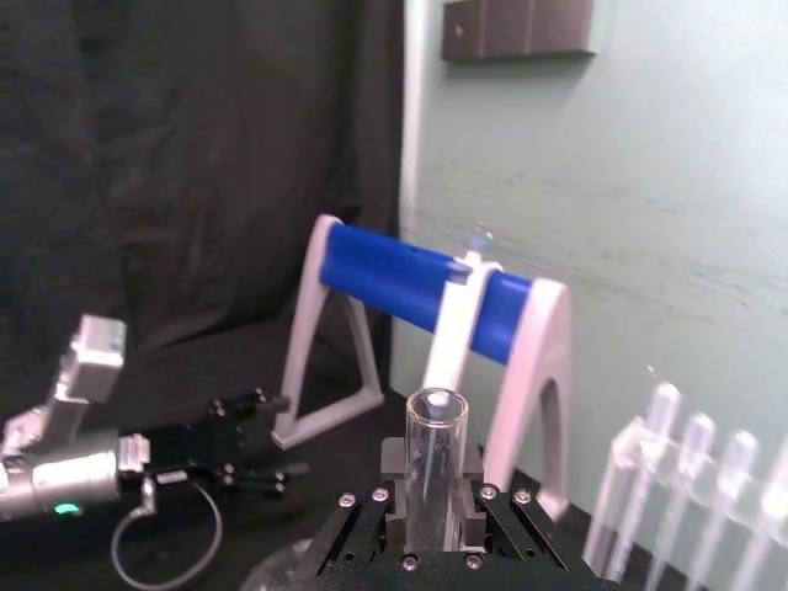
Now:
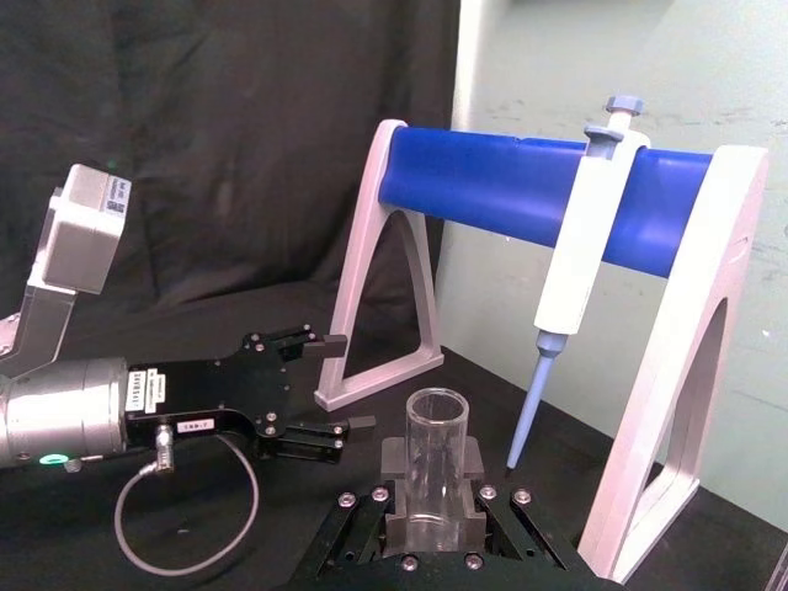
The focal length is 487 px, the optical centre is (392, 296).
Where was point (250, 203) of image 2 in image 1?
[218, 260]
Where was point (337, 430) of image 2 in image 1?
[280, 476]
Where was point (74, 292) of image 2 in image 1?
[87, 402]
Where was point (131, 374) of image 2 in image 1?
[122, 441]
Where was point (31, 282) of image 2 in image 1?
[57, 396]
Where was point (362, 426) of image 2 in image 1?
[298, 472]
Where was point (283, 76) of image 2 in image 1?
[246, 152]
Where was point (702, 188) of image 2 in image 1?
[523, 308]
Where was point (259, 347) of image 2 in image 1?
[220, 412]
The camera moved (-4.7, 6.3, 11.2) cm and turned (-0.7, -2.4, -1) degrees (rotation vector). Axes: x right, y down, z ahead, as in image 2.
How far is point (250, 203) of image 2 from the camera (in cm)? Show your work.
In image 1: (218, 260)
Lens distortion: small
Corrected for the turn = (218, 260) rotated by (0.7, 2.4, 1) degrees = (241, 252)
Shift in y = 252 - 203 = 49 px
Pixels from centre = 252 - 296 = -44 px
Depth = (focal length · move down - pixels from centre · move ahead) / shift = (487 · 6.3 - (-44) · 11.2) / 49 = (3068.1 - (-492.8)) / 49 = 3560.9 / 49 = 72.7 cm
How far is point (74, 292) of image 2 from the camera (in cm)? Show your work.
In image 1: (87, 402)
Lens distortion: small
Corrected for the turn = (87, 402) rotated by (0.7, 2.4, 1) degrees = (114, 388)
Shift in y = 388 - 292 = 96 px
Pixels from centre = 388 - 296 = 92 px
Depth = (focal length · move down - pixels from centre · move ahead) / shift = (487 · 6.3 - 92 · 11.2) / 96 = (3068.1 - 1030.4) / 96 = 2037.7 / 96 = 21.2 cm
